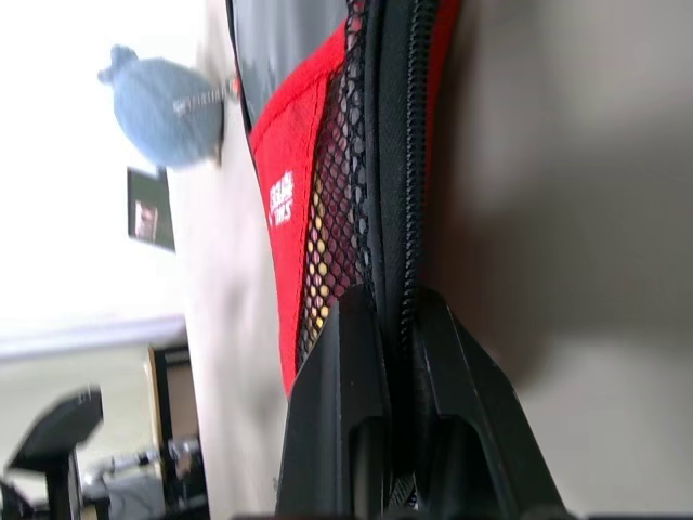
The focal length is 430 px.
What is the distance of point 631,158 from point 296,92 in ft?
0.316

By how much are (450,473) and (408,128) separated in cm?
5.6

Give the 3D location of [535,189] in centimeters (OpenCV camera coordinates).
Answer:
(3.9, -1.4, 8.6)

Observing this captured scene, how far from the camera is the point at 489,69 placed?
92 millimetres

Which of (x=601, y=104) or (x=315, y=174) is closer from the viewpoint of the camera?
(x=601, y=104)

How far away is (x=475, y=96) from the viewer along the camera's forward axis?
9.7cm

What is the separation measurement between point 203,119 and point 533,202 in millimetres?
313

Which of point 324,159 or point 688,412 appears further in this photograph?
point 324,159

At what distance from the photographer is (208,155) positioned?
0.364 meters

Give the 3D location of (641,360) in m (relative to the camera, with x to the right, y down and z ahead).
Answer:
(0.053, 0.018, 0.074)

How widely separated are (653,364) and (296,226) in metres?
0.095

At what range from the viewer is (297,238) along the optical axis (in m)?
0.133

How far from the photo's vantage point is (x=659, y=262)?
70 millimetres

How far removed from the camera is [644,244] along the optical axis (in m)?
0.072

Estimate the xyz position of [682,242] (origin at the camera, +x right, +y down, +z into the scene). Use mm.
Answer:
(55, -3, 67)

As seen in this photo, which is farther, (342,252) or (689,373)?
(342,252)

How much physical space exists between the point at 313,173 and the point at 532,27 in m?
0.064

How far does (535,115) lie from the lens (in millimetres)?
84

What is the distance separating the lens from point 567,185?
3.15 inches

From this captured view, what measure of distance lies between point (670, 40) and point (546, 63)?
0.77 inches

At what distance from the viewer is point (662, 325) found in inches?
2.81
